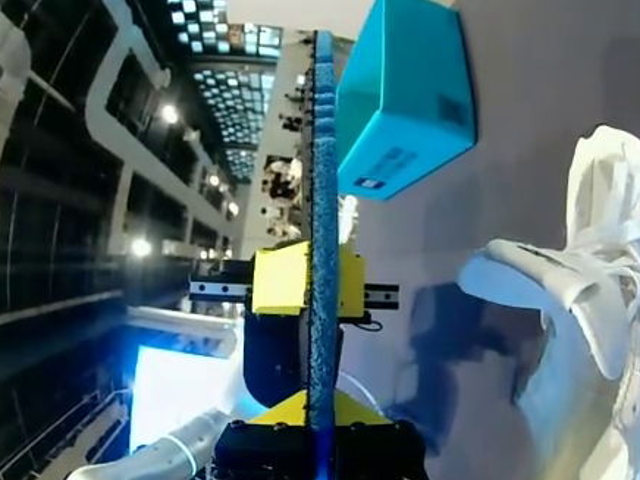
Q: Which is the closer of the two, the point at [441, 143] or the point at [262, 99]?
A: point at [441, 143]
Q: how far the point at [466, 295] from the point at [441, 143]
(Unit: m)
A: 0.21
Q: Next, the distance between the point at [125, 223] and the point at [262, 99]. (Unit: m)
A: 4.20
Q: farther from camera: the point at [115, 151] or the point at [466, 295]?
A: point at [115, 151]
